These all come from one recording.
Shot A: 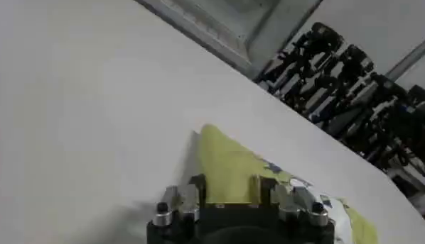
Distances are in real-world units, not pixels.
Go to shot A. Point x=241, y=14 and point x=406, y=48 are 1.27 m apart.
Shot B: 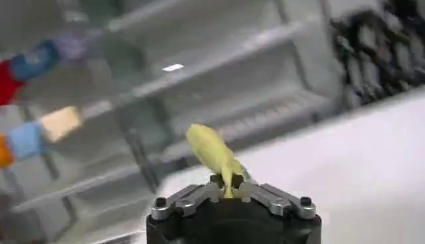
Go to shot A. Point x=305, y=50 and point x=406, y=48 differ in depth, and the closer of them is point x=305, y=50.
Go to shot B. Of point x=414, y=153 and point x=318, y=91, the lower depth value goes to point x=414, y=153.
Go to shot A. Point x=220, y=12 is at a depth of 1.24 m.
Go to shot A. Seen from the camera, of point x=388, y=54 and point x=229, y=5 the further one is point x=388, y=54.
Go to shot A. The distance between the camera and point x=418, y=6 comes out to 1.47 m.
